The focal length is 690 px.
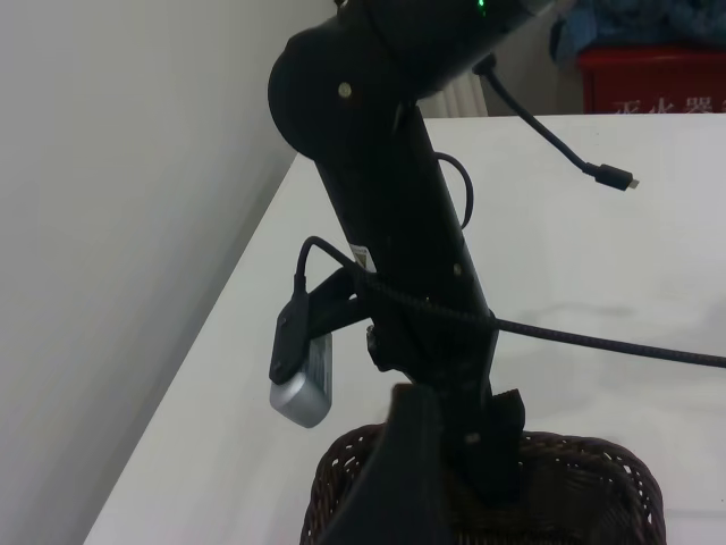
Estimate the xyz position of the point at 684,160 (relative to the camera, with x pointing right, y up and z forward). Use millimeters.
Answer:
(307, 118, 685)

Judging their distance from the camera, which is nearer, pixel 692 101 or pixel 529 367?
pixel 529 367

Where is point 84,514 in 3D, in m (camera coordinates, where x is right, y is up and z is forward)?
(-0.279, -0.230, 0.688)

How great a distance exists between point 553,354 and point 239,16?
57.3 centimetres

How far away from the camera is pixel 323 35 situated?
0.285m

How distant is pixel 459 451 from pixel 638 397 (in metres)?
0.208

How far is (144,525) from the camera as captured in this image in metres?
0.602

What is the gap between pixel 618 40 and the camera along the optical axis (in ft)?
3.485

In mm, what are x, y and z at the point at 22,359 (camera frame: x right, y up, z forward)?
(-302, -68, 610)

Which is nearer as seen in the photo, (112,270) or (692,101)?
(112,270)

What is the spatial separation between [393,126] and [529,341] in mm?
355

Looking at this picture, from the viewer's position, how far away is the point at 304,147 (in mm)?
308

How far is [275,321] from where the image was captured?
27.83 inches

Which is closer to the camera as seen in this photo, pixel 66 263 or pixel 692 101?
pixel 66 263

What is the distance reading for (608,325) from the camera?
595 mm

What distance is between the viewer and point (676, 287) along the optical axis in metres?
0.599

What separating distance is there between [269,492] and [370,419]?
0.340ft

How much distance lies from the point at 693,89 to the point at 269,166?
0.635 metres

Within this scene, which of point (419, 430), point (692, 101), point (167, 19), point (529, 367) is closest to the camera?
point (419, 430)

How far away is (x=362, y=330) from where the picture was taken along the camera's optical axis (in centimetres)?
66.5

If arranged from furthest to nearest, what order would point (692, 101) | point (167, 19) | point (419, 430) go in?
point (692, 101), point (167, 19), point (419, 430)

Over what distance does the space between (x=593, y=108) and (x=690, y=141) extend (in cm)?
47.0

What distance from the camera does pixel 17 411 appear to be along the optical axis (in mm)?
610
